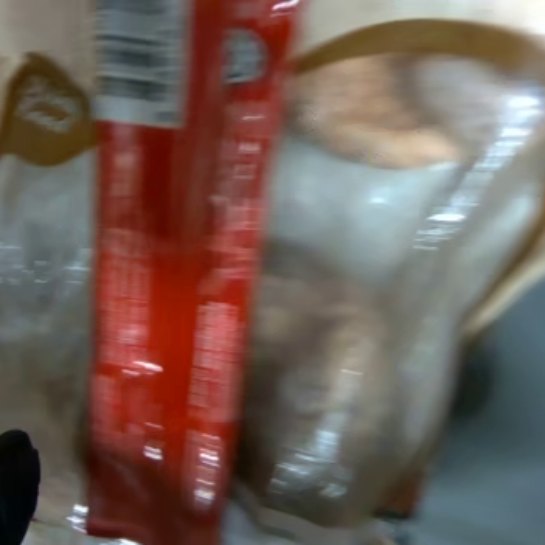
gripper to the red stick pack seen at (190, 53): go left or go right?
Left, I think.
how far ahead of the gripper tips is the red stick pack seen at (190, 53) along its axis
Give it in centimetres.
About 1.1 cm.
